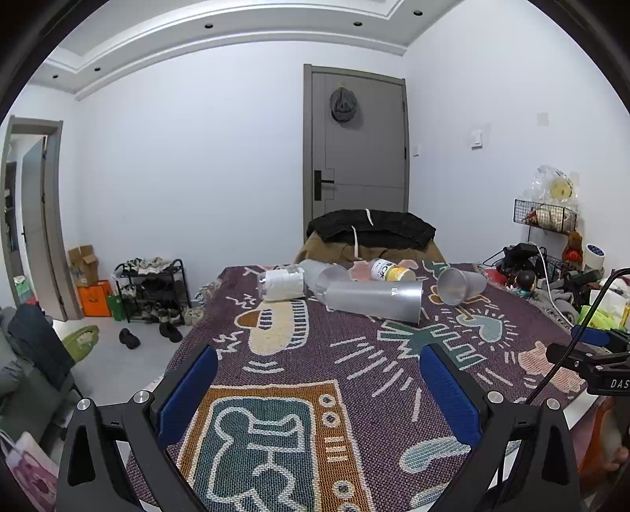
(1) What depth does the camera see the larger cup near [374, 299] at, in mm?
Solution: Around 450 mm.
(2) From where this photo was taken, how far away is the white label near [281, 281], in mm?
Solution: Around 521 mm.
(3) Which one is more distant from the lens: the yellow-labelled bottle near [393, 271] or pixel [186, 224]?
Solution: Pixel [186, 224].
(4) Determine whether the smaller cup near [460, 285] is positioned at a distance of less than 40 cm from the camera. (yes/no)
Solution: No.
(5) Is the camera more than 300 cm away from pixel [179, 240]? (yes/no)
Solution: No.
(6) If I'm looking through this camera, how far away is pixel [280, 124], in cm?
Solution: Around 160.5 cm.
